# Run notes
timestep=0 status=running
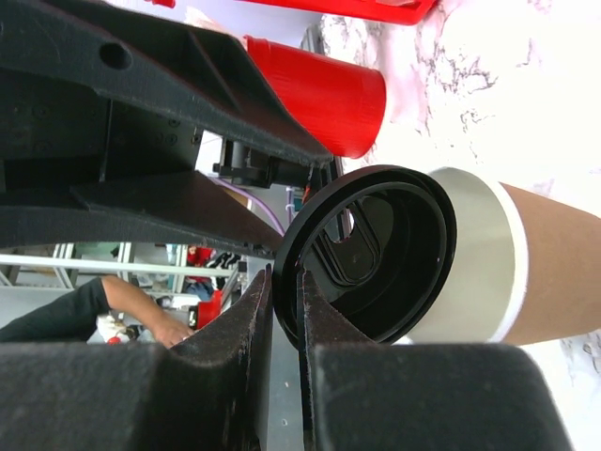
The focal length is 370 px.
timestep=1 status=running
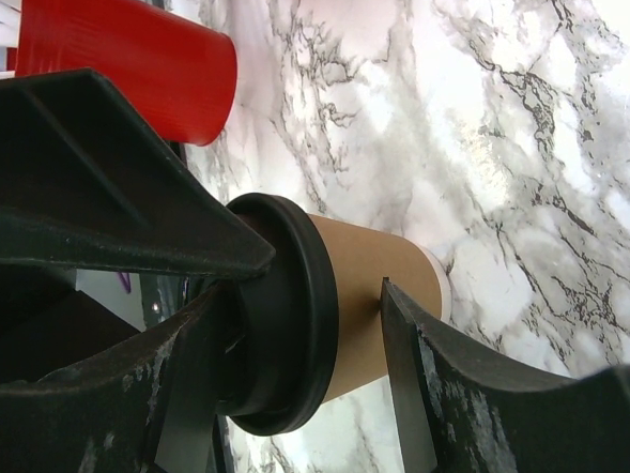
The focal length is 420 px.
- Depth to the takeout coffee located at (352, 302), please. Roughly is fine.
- Estimated at 0.14 m.
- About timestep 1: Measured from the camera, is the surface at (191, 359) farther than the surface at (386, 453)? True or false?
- false
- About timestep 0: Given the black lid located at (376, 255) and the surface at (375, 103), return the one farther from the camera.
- The surface at (375, 103) is deeper.
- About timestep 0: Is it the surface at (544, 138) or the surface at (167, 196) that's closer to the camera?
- The closer one is the surface at (167, 196).
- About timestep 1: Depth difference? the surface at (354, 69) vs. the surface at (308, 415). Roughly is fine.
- Around 0.12 m, I think.
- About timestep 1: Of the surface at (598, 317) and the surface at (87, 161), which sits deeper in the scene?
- The surface at (598, 317) is farther.
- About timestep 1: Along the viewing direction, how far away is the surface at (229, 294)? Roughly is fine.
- Somewhere near 0.14 m.
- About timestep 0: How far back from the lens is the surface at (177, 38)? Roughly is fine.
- It's roughly 0.15 m from the lens.
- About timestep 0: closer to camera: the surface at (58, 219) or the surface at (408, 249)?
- Pretty sure it's the surface at (58, 219).
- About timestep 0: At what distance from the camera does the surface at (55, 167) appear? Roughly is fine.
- Somewhere near 0.15 m.
